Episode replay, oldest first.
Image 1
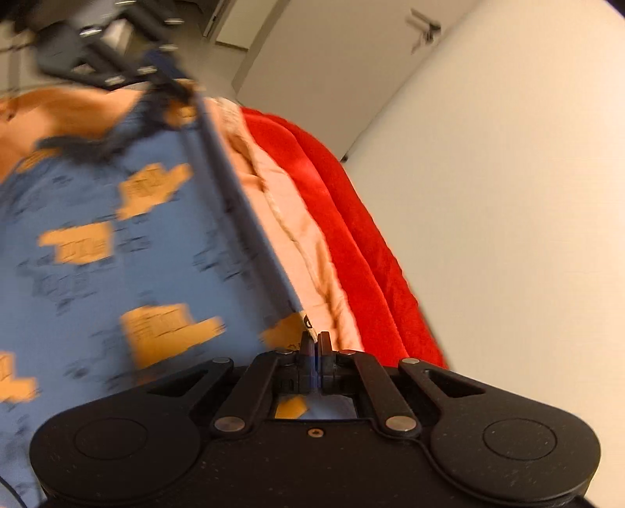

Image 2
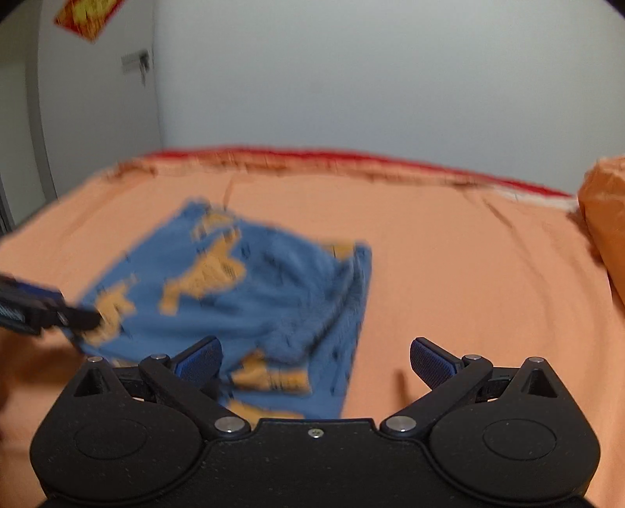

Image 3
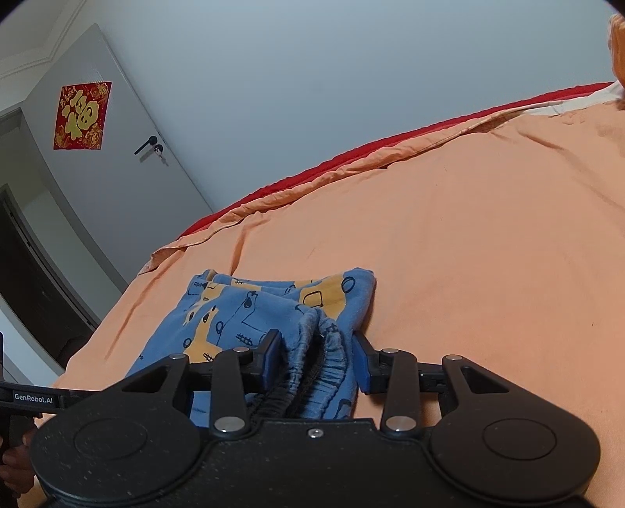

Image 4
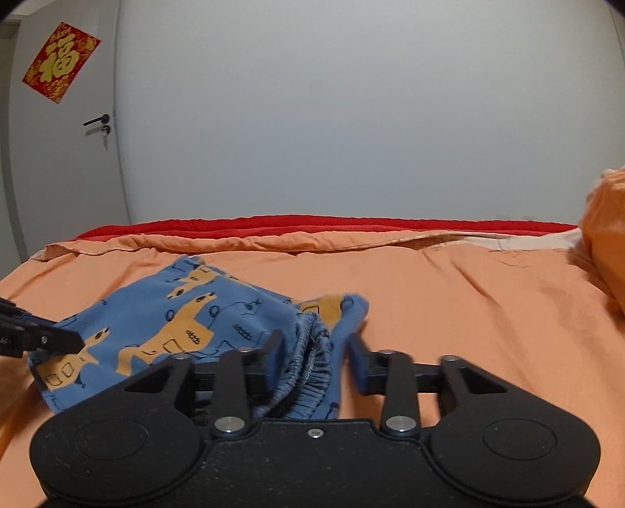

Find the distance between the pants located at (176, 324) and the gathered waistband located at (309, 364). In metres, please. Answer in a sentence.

It comes to 0.112 m.

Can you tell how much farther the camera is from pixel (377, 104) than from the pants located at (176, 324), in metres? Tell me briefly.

Close to 0.896 m.

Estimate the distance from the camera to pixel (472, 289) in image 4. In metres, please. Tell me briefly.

0.260 m from the camera.

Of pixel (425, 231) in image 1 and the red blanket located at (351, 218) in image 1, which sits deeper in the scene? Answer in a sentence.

Pixel (425, 231) in image 1 is deeper.

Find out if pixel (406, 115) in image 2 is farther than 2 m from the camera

no

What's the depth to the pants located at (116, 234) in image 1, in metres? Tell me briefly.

Approximately 0.200 m.

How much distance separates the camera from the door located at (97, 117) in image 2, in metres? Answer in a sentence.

It's about 1.152 m away.

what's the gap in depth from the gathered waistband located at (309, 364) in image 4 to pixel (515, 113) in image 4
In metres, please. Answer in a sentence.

Pixel (515, 113) in image 4 is 0.866 m farther back.

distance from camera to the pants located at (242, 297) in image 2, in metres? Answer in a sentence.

It's about 0.192 m away.

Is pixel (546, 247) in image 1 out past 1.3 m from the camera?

no

